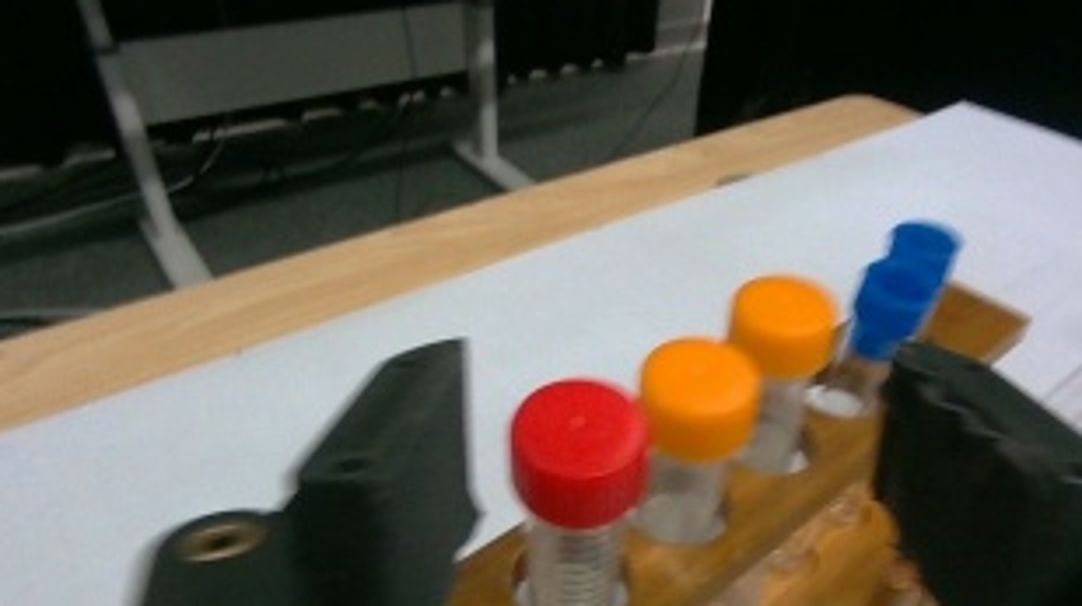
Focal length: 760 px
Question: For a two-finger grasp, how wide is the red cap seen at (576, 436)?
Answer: 1.9 cm.

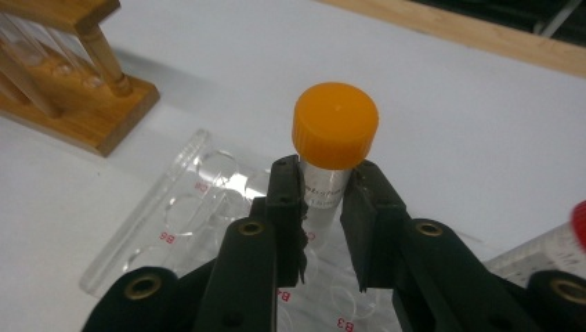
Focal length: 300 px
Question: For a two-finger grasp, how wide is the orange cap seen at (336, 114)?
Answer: 1.9 cm.

